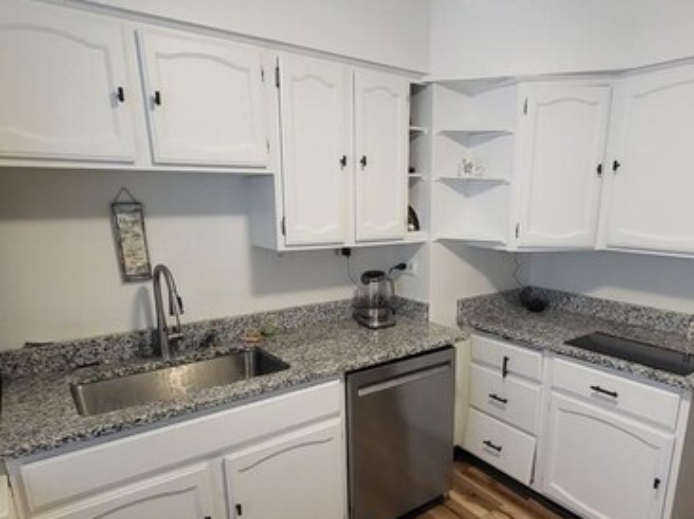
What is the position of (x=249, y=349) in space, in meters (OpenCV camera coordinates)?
(-0.41, 0.41, 2.11)

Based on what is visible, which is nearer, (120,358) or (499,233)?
(120,358)

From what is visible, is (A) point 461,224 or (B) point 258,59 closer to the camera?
(B) point 258,59

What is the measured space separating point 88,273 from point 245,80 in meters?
0.94

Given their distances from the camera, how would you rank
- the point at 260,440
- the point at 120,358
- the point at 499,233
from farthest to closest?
the point at 499,233 > the point at 120,358 > the point at 260,440

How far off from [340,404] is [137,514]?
76 centimetres

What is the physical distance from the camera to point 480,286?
2.65m

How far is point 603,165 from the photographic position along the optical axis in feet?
7.06

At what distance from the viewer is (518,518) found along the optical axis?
2.10 meters

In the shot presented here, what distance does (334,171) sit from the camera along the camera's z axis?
213 centimetres

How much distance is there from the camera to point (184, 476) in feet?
5.05

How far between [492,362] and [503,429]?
0.35m

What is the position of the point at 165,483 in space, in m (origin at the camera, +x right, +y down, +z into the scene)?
(-0.57, 0.72, 1.51)

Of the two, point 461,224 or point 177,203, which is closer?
point 177,203

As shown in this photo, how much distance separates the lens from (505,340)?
2294mm

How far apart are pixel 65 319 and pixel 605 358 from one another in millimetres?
2130

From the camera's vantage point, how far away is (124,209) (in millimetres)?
1985

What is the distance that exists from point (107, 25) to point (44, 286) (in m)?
0.92

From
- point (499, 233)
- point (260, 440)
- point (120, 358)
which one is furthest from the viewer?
point (499, 233)

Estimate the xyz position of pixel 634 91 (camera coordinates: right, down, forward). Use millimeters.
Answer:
(1242, -703, 2043)

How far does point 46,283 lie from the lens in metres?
1.87

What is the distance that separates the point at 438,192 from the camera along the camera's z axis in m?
2.45

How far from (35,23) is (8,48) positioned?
0.35 feet
